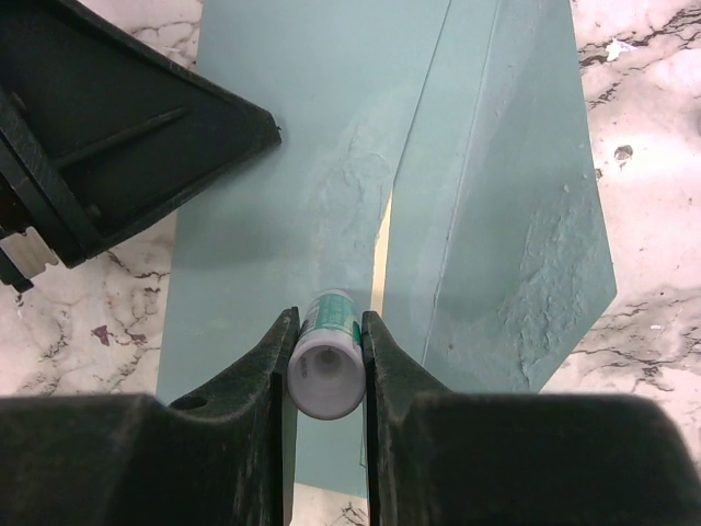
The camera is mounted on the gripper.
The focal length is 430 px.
Q1. What margin of depth does the envelope seen at 263,241 have over the teal label seen at 331,313, in cm?
A1. Approx. 4.0 cm

Q2. Do you think the letter seen at 382,258 or the point at 106,178 is closer to the camera?
A2. The point at 106,178

Q3. Let me know the depth of the point at 643,370. I need it in cm.
A3. Approx. 17.1 cm

Q4. Q: distance between the letter seen at 382,258 and the teal label seen at 331,313, in cm?
A4. Approx. 4.4 cm

